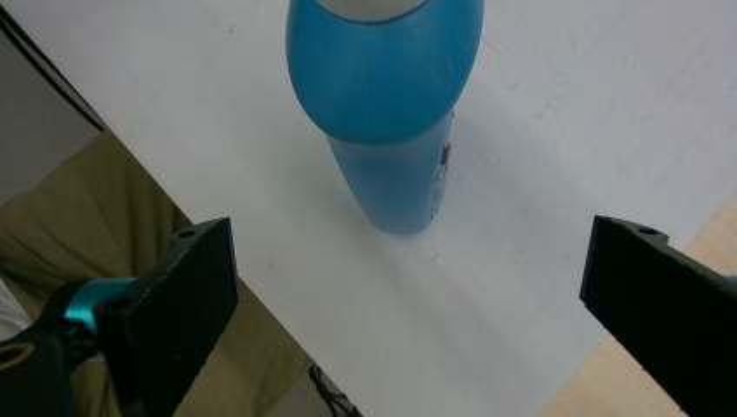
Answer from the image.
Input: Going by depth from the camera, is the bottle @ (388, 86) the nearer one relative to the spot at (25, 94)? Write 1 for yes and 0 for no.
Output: 1
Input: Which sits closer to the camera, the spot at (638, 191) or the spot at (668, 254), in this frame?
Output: spot at (668, 254)
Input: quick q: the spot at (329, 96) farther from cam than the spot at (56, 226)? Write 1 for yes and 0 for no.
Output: 0
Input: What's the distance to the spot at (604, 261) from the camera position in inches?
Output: 3.6
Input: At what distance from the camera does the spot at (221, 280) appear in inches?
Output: 3.6
